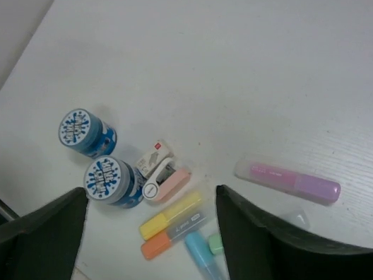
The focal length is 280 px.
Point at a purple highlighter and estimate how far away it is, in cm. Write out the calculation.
Location: (287, 180)
Edges: (284, 192), (290, 170)
Size in pixels = √((290 − 284)² + (192 − 170)²) = 23 px
Actual size ≈ 2.9 cm
Distance from the camera = focal length × actual size / size in pixels = 280 × 2.9 / 23 = 35.3 cm
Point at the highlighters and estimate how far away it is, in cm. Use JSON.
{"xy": [170, 215], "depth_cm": 37.5}
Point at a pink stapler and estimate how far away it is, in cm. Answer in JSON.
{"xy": [167, 187], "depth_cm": 37.9}
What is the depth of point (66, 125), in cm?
42.7
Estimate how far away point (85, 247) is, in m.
0.430
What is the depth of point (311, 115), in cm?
35.5
